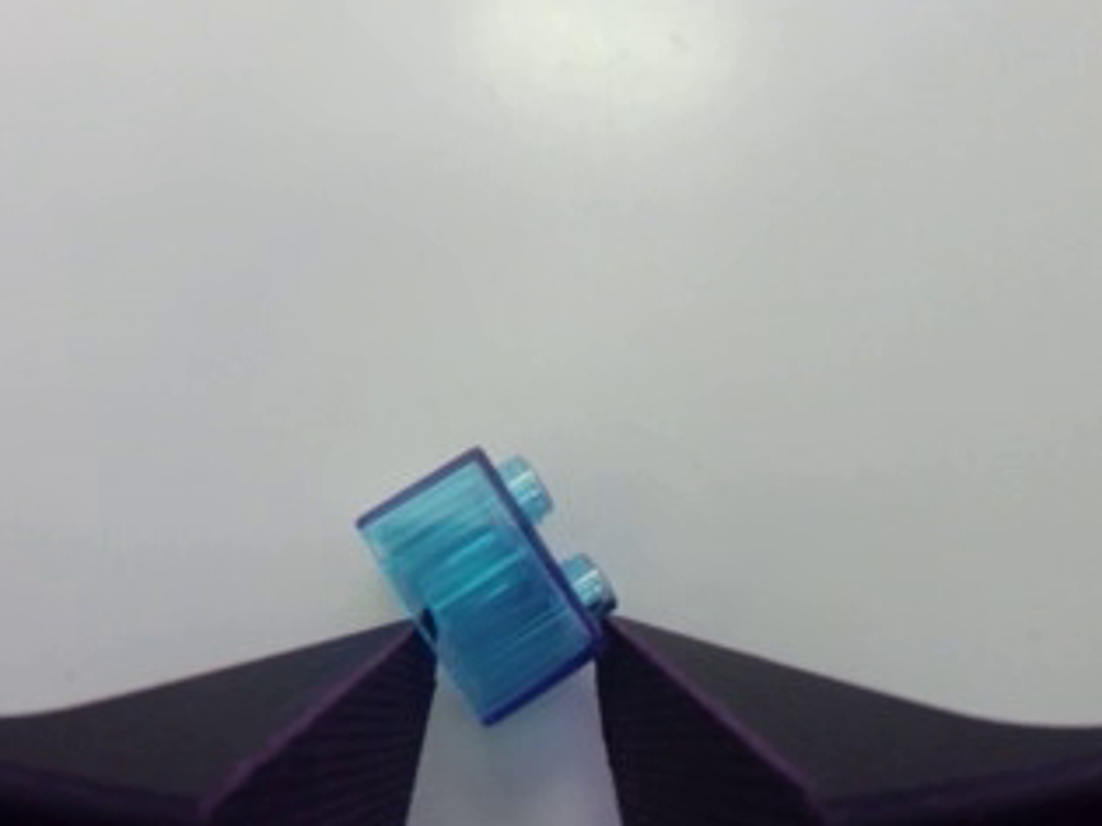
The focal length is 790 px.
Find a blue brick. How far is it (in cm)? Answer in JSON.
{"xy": [470, 582], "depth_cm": 10.4}
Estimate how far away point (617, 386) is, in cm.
13.2
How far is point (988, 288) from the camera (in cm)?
12.8
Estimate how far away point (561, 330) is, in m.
0.134
